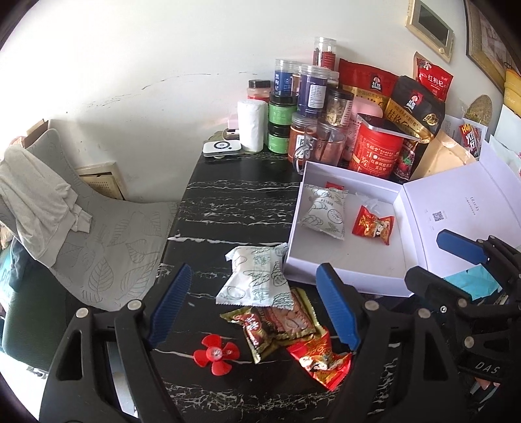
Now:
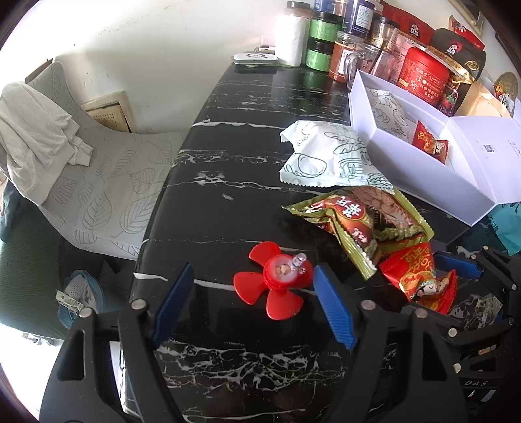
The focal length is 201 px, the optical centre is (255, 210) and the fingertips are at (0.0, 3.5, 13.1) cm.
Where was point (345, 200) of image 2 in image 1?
[252, 318]
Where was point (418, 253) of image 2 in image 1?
[318, 342]
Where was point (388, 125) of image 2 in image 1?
[323, 226]
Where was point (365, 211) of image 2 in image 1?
[261, 326]
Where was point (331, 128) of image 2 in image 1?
[252, 263]
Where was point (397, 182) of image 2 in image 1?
[312, 286]
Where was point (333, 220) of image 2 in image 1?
[243, 329]
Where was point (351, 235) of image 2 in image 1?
[250, 339]
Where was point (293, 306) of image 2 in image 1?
[225, 369]
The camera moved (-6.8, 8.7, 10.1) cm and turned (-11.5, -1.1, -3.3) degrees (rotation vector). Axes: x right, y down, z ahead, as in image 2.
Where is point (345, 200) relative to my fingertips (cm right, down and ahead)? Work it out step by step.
Same point in image 1: (252, 318)
Lens distortion: too large to triangulate
Depth: about 12.9 cm
Right of the camera: about 6.3 cm
Down from the camera: about -0.7 cm
Offset = (right, down, depth) - fingertips = (6.3, -0.7, 12.9) - (0.0, 3.5, 13.1) = (6.3, -4.2, -0.2) cm
Is that point where the fingertips would close? no
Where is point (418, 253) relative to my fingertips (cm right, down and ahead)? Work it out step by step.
Same point in image 1: (318, 342)
Lens distortion: too large to triangulate
Depth: about 12.8 cm
Right of the camera: about 14.1 cm
Down from the camera: about 3.7 cm
Offset = (right, down, depth) - fingertips = (14.1, 3.7, 12.8) - (0.0, 3.5, 13.1) = (14.1, 0.2, -0.3) cm
Is that point where the fingertips would close? no
